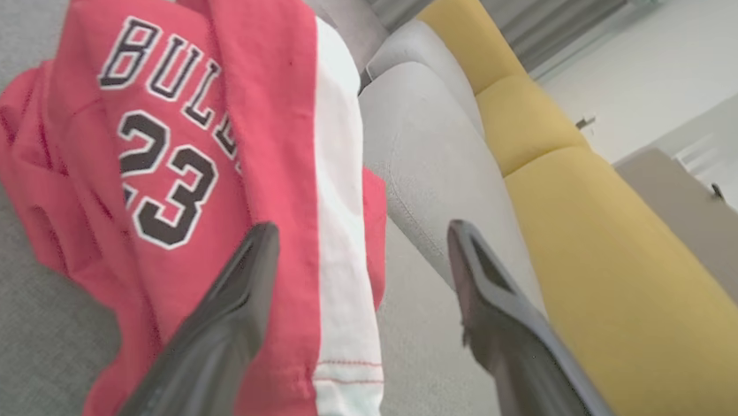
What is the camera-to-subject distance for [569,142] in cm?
165.8

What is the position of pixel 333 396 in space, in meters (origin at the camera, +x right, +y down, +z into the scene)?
(-0.011, 0.058, 0.134)

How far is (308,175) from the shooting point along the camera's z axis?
146 millimetres

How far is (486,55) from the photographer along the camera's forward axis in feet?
8.65

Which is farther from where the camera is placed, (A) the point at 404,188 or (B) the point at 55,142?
(A) the point at 404,188

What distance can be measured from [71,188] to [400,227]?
1.679ft

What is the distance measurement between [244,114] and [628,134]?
2.17m

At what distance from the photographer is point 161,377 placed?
2.57 inches

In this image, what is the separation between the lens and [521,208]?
1443 millimetres

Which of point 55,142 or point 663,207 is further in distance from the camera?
point 663,207

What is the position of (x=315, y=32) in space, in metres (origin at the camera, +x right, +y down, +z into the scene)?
(-0.019, -0.064, 0.155)

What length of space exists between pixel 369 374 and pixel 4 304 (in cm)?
12.2

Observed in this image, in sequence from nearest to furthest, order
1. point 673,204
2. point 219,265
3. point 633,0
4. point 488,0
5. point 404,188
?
point 219,265, point 404,188, point 673,204, point 633,0, point 488,0

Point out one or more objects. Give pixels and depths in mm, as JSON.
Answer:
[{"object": "garment", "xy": [173, 156], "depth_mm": 127}]

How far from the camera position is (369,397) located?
13.6cm

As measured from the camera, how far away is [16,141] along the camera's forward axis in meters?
0.14

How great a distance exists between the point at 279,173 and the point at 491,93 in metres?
2.60

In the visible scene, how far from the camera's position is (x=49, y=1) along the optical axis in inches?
8.85
